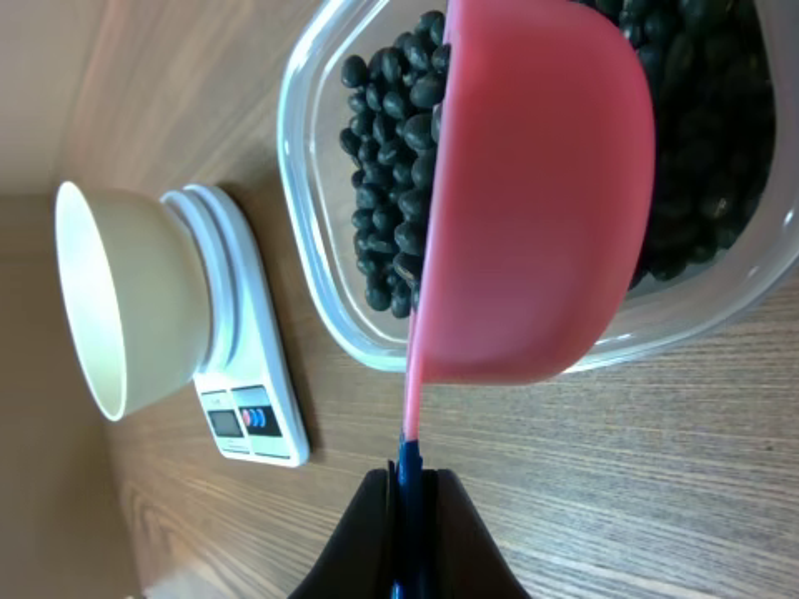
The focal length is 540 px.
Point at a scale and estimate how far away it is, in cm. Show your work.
Position in the image: (250, 410)
Edge pixels: (193, 186), (263, 461)
Size in the image = sqrt((263 - 193)^2 + (461 - 186)^2) = 284 px
Physical size ≈ 21.1 cm
Distance from the camera = focal length * physical size / size in the image = 540 * 21.1 / 284 = 40.1 cm
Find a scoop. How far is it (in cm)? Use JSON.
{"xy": [546, 148], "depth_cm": 8.1}
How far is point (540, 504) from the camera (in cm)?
23.2
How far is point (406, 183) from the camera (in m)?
0.166
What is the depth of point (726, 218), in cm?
11.5
